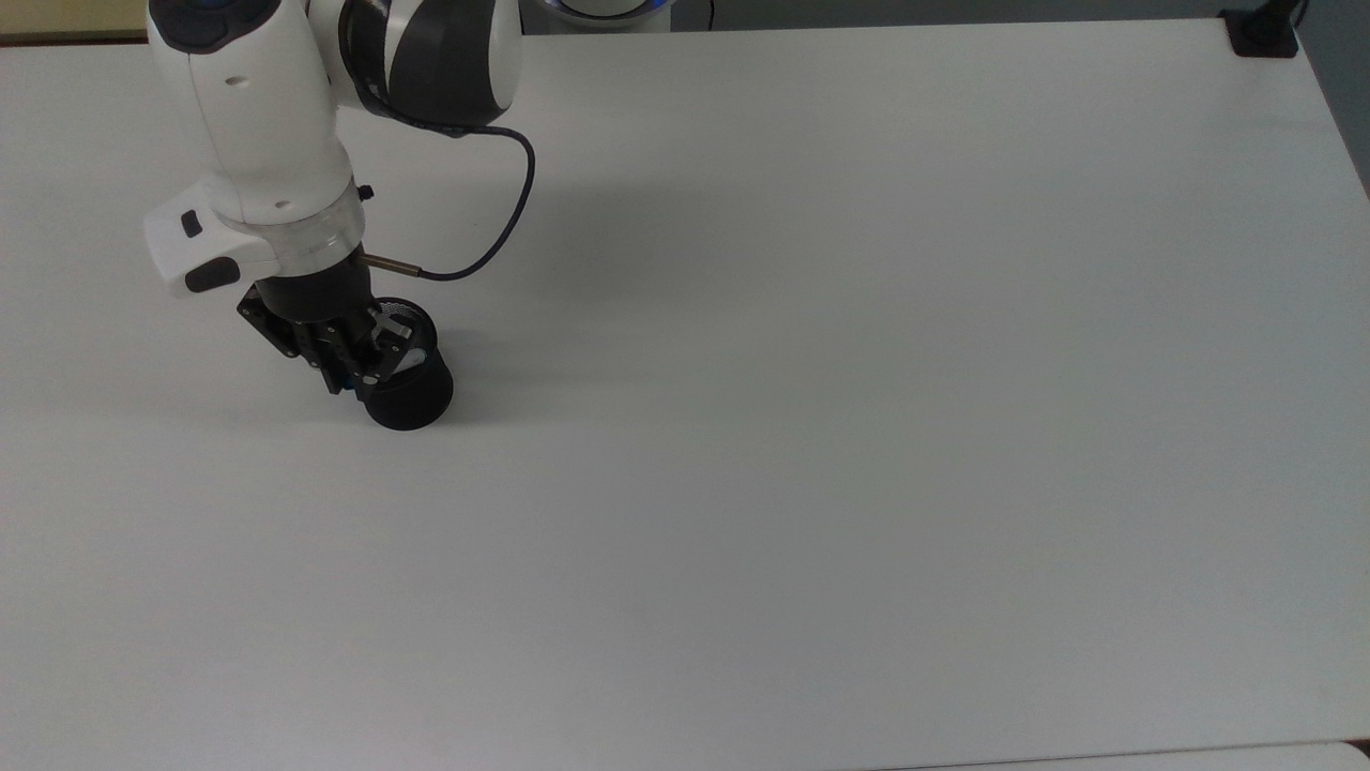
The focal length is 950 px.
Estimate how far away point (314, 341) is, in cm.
72.0
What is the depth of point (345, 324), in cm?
68.9
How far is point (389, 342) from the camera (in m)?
0.69
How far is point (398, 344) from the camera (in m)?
0.69
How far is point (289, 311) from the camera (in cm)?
64.4
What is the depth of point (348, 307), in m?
0.66
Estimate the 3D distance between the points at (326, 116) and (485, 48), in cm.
9.9
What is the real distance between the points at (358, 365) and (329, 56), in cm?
24.6
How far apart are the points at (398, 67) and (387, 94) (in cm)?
2.2
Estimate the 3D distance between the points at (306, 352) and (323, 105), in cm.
24.9
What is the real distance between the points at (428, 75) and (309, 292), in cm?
17.1
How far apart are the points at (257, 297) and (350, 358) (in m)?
0.08
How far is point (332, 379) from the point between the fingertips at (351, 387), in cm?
1.9
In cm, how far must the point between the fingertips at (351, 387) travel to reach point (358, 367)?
5.7
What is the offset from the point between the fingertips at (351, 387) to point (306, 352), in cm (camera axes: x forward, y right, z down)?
-5.0, -1.7, -2.6
